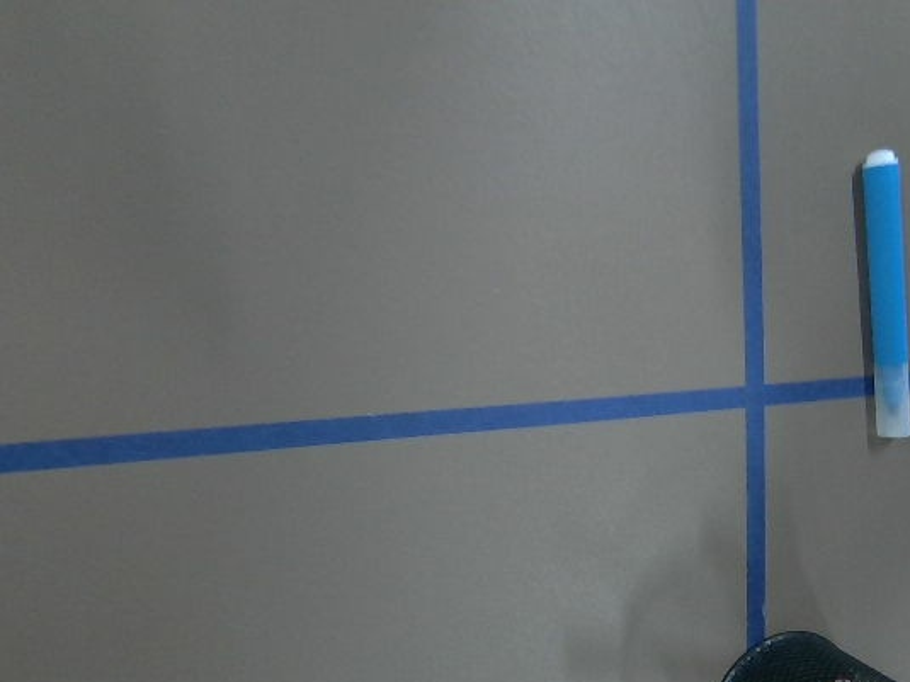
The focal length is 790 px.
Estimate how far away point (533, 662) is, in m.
0.338
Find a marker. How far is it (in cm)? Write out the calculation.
Pixel: (881, 165)
Edge pixels: (880, 150), (895, 437)
Size in the image = sqrt((895 - 880)**2 + (437 - 150)**2) = 287 px
Physical size ~ 13.2 cm
Depth = focal length * physical size / size in the image = 790 * 13.2 / 287 = 36.3 cm
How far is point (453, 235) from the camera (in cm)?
30.8
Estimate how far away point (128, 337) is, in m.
0.275
